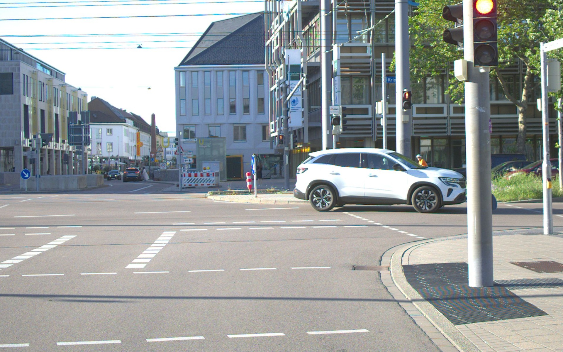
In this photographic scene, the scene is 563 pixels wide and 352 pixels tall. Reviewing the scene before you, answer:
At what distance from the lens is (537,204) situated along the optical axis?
2829cm

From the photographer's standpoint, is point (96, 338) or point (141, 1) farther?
point (141, 1)

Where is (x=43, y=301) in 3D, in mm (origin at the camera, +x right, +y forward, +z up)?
(-2455, 10464, -1341)

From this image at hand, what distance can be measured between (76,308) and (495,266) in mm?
6097

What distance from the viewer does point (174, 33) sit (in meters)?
34.1

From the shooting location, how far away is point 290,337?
8.53 m

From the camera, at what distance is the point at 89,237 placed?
63.0 ft

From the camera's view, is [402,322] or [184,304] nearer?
[402,322]

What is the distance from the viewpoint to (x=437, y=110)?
67.1m

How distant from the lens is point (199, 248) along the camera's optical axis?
16.4 metres

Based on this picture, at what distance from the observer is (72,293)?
11.1 metres

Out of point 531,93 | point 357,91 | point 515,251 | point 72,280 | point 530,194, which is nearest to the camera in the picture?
point 72,280

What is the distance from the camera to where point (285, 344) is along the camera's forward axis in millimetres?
8185

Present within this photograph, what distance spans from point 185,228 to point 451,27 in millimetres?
39708

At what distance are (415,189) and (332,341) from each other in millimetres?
17241

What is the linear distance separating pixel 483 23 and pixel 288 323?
54.9m

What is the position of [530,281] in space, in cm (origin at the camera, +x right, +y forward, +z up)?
(292, 1168, -126)

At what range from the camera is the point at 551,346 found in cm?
787

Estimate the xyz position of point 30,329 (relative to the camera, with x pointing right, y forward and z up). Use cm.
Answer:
(-219, 883, -137)

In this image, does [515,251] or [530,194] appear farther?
[530,194]

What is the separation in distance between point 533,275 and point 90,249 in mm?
7445

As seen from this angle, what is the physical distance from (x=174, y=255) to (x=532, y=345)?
26.9ft

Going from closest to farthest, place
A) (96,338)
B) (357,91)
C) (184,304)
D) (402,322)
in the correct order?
(96,338), (402,322), (184,304), (357,91)
